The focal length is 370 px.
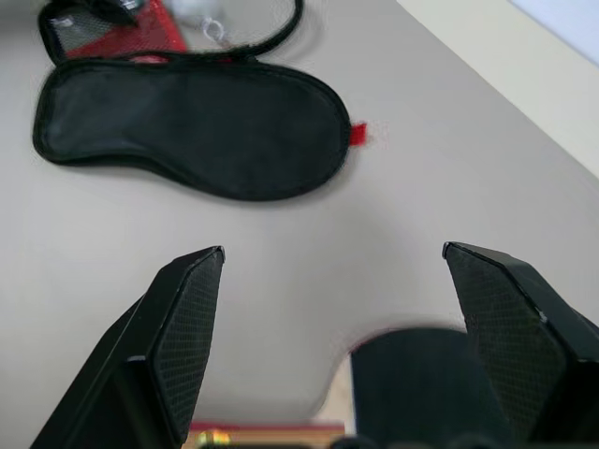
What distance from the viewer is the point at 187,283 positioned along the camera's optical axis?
76 mm

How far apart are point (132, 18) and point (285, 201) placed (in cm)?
25.0

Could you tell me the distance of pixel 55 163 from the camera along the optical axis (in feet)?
0.94

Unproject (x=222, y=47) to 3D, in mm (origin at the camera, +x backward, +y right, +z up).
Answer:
(-384, -76, 186)

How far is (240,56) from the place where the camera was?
35.3 cm

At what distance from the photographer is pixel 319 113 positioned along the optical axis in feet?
1.10

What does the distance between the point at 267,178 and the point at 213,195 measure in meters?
0.04

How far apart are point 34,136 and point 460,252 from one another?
0.33m

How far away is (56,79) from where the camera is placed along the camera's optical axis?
31.7cm

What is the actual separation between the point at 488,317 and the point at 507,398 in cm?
1.6

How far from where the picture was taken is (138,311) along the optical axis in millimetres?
69

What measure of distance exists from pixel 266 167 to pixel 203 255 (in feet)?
0.72

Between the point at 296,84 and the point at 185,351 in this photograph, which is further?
the point at 296,84

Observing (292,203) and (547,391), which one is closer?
(547,391)

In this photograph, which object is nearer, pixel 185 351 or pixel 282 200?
pixel 185 351

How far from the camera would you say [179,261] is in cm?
8.5

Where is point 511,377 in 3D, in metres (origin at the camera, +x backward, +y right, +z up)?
(-0.073, 0.043, -0.031)

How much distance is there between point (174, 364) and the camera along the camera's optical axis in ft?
0.22

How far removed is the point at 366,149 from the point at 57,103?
269 mm

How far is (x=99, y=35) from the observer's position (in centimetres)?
35.5

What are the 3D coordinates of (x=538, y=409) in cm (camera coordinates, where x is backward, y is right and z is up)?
(-6.5, 4.3, -3.3)
